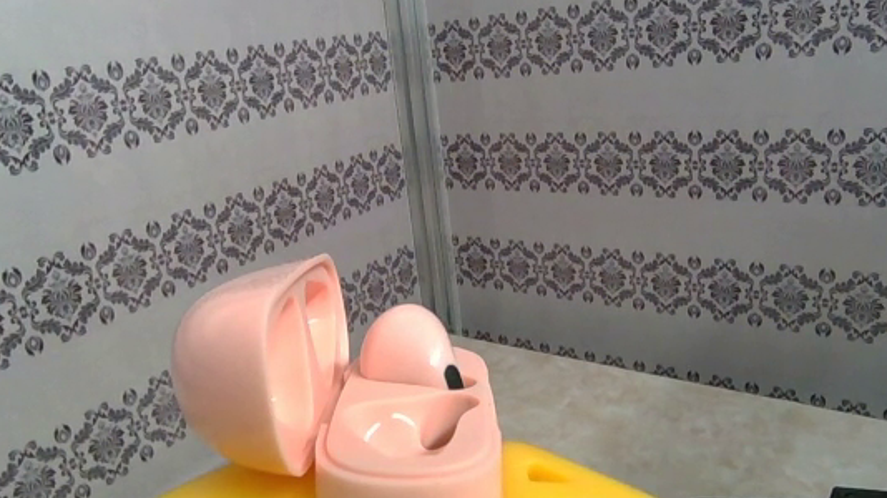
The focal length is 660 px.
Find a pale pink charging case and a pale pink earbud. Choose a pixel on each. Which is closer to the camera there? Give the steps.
Pale pink charging case: pixel (266, 382), depth ~ 6.5 cm
Pale pink earbud: pixel (407, 349), depth ~ 8.8 cm
Compare the depths: 6.5 < 8.8
Answer: pale pink charging case
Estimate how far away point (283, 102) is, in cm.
66.7
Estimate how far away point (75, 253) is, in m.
0.51
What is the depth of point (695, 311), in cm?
69.7
